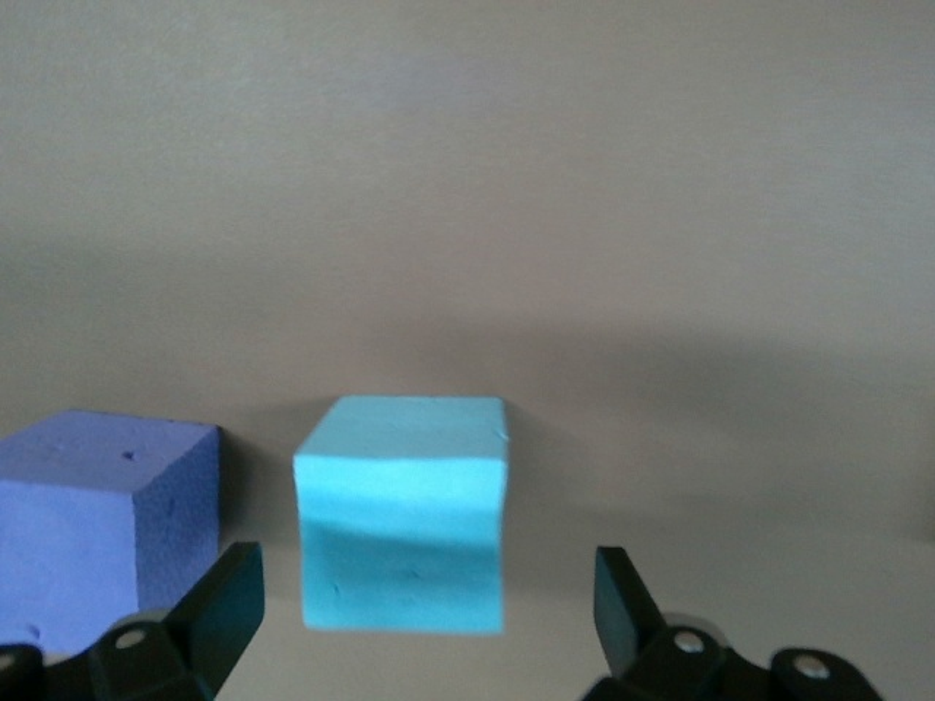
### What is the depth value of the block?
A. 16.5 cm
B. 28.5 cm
A

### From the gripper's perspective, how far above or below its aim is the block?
Up 1.3 cm

